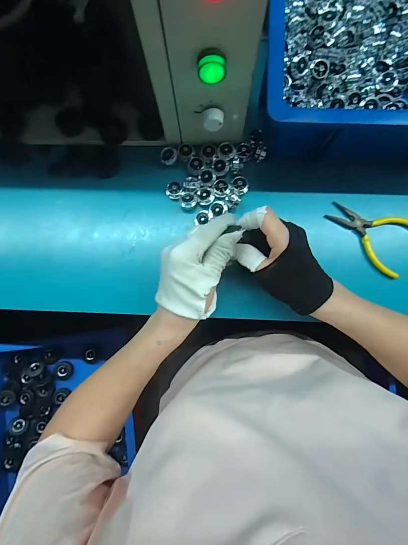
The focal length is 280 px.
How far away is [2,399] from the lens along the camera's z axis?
0.59 meters

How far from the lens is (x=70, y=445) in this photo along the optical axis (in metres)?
0.29

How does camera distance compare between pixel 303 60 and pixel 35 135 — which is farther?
pixel 35 135

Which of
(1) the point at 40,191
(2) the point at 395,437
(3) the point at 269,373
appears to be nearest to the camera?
(2) the point at 395,437

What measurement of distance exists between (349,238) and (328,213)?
0.04 meters

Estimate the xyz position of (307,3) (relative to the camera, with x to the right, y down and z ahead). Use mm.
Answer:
(136, -355, 375)

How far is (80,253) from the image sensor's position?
0.40m

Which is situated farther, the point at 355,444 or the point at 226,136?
the point at 226,136

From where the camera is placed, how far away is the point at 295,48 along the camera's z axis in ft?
1.23

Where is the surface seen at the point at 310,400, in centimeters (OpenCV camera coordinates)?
(9.7, 11.7, 25.8)

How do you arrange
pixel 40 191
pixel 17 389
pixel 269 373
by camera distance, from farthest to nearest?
pixel 17 389
pixel 40 191
pixel 269 373

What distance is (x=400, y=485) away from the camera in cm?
17.7

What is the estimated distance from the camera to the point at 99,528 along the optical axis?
0.667 ft

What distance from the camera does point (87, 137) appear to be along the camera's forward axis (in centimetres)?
40.3

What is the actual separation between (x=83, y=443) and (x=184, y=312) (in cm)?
17.1

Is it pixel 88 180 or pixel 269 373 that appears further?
pixel 88 180

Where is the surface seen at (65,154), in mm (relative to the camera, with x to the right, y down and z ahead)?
(-195, -166, 402)

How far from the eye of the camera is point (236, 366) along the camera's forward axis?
349 millimetres

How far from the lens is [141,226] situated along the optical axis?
399 millimetres

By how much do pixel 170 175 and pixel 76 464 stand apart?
353 mm

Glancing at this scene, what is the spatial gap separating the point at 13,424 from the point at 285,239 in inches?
26.55

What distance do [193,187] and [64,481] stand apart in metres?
0.35

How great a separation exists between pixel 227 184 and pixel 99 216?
185 mm
